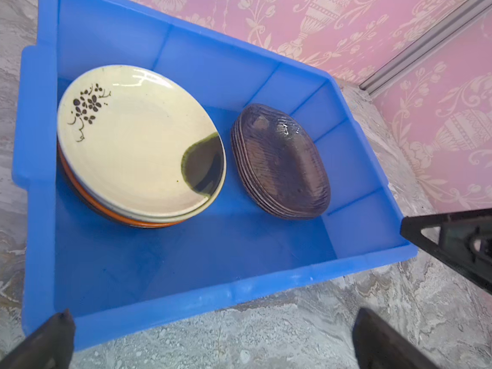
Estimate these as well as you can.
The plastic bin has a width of 9 in.
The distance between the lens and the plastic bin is 9 in.
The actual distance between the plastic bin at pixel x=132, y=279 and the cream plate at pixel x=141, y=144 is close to 4 in.
